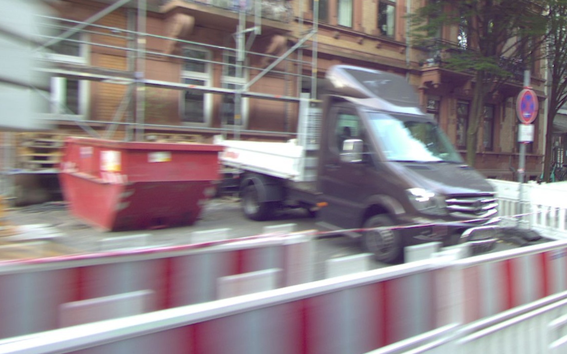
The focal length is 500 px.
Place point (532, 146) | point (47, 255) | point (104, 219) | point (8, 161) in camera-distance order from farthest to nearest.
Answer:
1. point (532, 146)
2. point (8, 161)
3. point (104, 219)
4. point (47, 255)

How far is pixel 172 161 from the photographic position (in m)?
8.19

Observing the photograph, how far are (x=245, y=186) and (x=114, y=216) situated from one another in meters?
2.92

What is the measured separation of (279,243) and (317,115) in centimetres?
224

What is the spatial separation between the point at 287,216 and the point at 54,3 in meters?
7.53

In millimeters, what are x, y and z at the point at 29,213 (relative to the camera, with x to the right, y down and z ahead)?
(-4742, 651, 9925)

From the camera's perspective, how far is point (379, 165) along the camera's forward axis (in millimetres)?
7065

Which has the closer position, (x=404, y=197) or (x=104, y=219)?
(x=404, y=197)

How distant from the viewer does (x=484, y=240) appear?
666cm

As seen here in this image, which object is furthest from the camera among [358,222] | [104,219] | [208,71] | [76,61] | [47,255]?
[208,71]

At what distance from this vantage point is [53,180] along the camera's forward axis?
466 inches

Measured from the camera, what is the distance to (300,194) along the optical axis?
9.59m

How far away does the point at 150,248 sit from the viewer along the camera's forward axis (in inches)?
282

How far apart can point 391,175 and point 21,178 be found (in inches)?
328

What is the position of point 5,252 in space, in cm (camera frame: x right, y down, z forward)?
(-324, 84, 623)

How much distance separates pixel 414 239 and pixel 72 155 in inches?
261

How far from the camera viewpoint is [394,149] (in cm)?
873

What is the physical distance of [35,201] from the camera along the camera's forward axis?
11000 mm

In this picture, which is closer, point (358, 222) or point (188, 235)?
point (358, 222)

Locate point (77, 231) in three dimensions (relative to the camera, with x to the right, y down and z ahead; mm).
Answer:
(-3268, 832, 8397)

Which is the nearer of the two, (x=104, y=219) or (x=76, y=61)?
(x=104, y=219)

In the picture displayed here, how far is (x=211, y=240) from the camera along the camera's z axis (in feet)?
25.3

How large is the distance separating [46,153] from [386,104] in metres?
7.23
